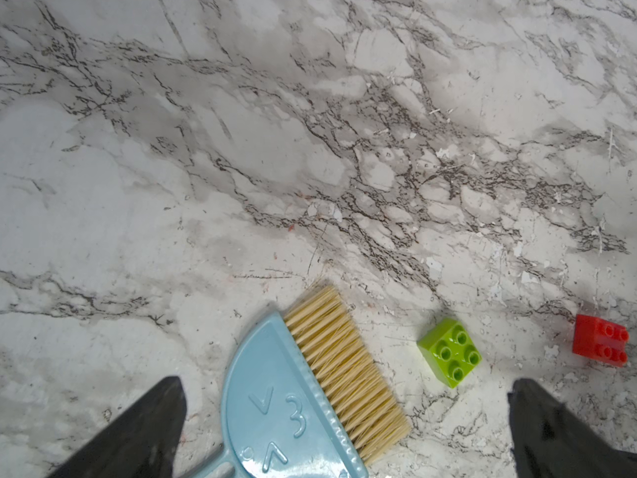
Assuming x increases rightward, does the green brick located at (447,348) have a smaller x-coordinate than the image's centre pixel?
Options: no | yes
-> no
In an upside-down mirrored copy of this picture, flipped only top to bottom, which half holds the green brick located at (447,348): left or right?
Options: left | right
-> right
